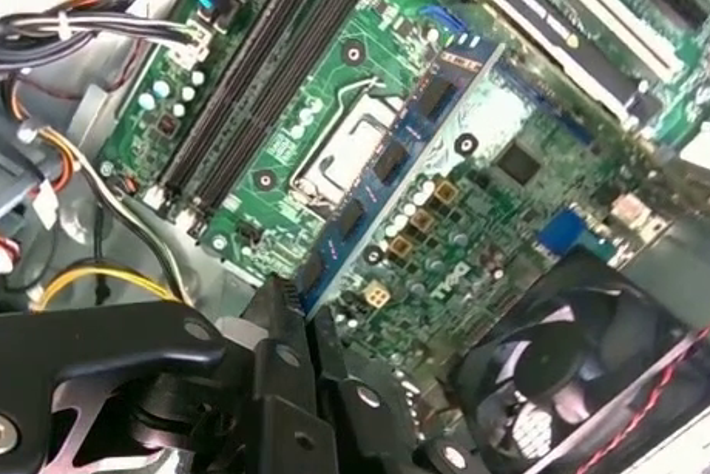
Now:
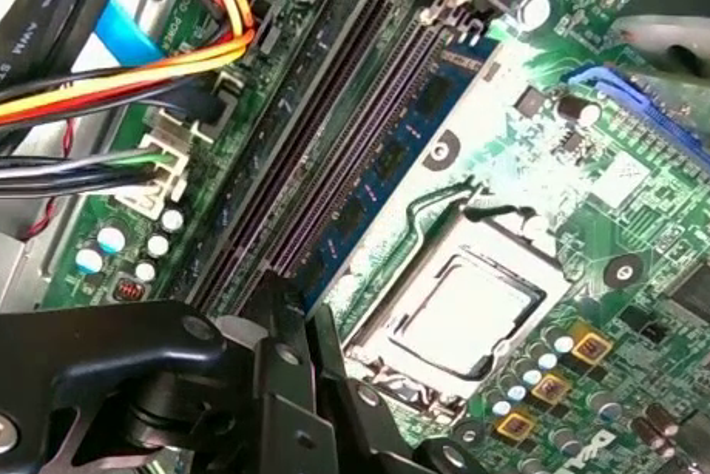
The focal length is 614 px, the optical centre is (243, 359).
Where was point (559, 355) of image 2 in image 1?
[426, 196]
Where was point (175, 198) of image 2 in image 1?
[201, 60]
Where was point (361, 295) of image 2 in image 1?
[306, 144]
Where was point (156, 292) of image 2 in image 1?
[182, 129]
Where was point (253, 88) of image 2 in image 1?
[250, 6]
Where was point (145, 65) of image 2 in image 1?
out of view
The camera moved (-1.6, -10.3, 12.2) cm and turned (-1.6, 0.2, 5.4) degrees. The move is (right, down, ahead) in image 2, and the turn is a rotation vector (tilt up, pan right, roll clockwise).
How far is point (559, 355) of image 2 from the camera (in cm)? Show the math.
In image 1: (426, 196)
Lens distortion: small
Without the rotation = (426, 196) rotated by (1.6, -0.2, -5.4) degrees = (408, 161)
Shift in y = 161 - 355 = -194 px
Pixels from centre = 161 - 359 = -198 px
Depth = (focal length × move down - pixels from centre × move ahead) / shift = (614 × (-10.3) - (-198) × 12.2) / (-194) = (-6324.2 - (-2415.6)) / (-194) = -3908.6 / (-194) = 20.1 cm
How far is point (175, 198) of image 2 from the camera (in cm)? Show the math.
In image 1: (201, 60)
Lens distortion: small
Without the rotation = (201, 60) rotated by (1.6, -0.2, -5.4) degrees = (169, 44)
Shift in y = 44 - 198 = -154 px
Pixels from centre = 44 - 359 = -315 px
Depth = (focal length × move down - pixels from centre × move ahead) / shift = (614 × (-10.3) - (-315) × 12.2) / (-154) = (-6324.2 - (-3843)) / (-154) = -2481.2 / (-154) = 16.1 cm
